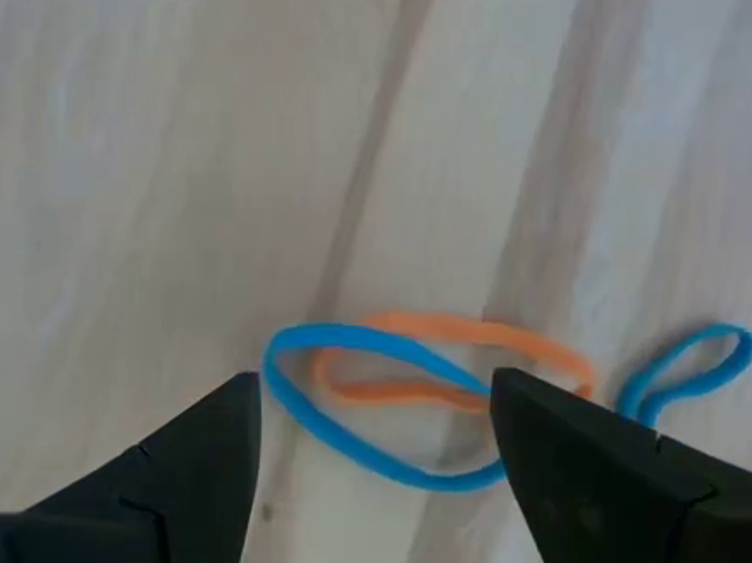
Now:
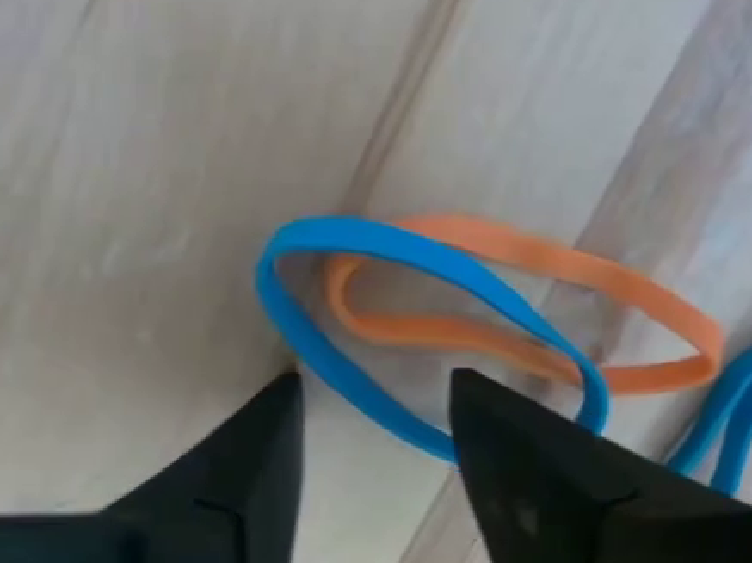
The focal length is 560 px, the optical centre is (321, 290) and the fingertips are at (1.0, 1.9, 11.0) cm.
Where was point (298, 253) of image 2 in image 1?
[289, 352]
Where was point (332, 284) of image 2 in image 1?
[317, 369]
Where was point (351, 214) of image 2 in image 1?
[321, 319]
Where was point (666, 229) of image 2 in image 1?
[546, 297]
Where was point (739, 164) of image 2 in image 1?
[585, 247]
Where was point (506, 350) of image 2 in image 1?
[446, 399]
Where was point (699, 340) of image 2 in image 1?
[580, 367]
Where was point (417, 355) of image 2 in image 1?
[385, 413]
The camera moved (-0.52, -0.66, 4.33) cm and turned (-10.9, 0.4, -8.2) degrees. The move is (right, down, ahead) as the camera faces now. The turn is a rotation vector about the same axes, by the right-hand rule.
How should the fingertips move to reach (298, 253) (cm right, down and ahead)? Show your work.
Same point in image 1: (289, 352)
Lens distortion: small
With the camera's turn undone = (289, 352) rotated by (10.9, -0.4, 8.2) degrees = (284, 240)
Parallax in x = 284 - 298 = -14 px
Pixels from centre = 284 - 321 = -37 px
Depth = (focal length * move right - pixels from centre * move ahead) / parallax = (560 * (-0.52) - (-37) * 4.33) / (-14) = (-291.2 - (-160.21)) / (-14) = -130.99 / (-14) = 9.4 cm
Right of the camera = (x - centre x) * depth / focal length = (298 - 321) * 9.4 / 560 = -0.4 cm
Down from the camera = (y - centre y) * depth / focal length = (253 - 290) * 9.4 / 560 = -0.6 cm
From the fingertips = (right, down, depth) - fingertips = (-0.4, -0.6, 9.4) - (1.0, 1.9, 11.0) = (-1.4, -2.5, -1.6) cm
If I closed now, would that point be between the fingertips? no
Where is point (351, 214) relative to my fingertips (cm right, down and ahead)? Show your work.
Same point in image 1: (321, 319)
Lens distortion: small
With the camera's turn undone = (321, 319) rotated by (10.9, -0.4, 8.2) degrees = (321, 212)
Parallax in x = 321 - 351 = -30 px
Pixels from centre = 321 - 321 = 0 px
Depth = (focal length * move right - pixels from centre * move ahead) / parallax = (560 * (-0.52) - 0 * 4.33) / (-30) = (-291.2 - 0) / (-30) = -291.2 / (-30) = 9.7 cm
Right of the camera = (x - centre x) * depth / focal length = (351 - 321) * 9.7 / 560 = 0.5 cm
Down from the camera = (y - centre y) * depth / focal length = (214 - 290) * 9.7 / 560 = -1.3 cm
From the fingertips = (right, down, depth) - fingertips = (0.5, -1.3, 9.7) - (1.0, 1.9, 11.0) = (-0.5, -3.2, -1.3) cm
If I closed now, would that point be between the fingertips? no
